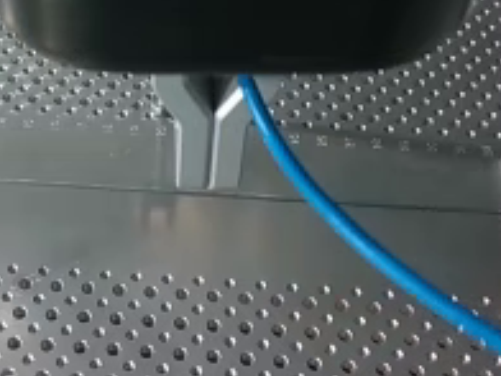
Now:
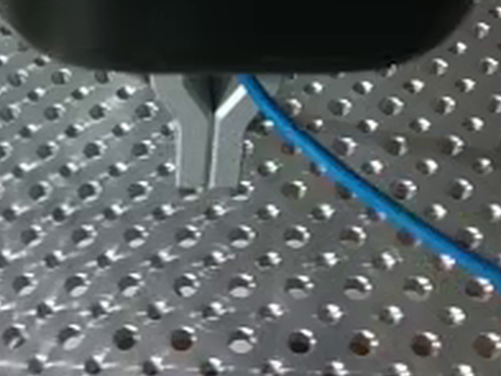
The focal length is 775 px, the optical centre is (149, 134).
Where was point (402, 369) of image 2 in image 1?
out of view
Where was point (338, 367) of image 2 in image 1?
out of view
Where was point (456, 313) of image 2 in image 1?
out of view
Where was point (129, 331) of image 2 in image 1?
out of view
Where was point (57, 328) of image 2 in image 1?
out of view
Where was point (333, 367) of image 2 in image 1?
out of view
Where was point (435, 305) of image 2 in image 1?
out of view
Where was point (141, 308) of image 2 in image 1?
out of view
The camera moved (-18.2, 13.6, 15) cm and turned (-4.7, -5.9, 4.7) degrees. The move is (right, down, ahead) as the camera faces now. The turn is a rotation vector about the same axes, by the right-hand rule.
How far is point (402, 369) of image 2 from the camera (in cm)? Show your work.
Same point in image 1: out of view, so can't triangulate
Estimated depth ≈ 25.7 cm
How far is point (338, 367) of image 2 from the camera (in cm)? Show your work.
Same point in image 1: out of view, so can't triangulate
Estimated depth ≈ 25.9 cm
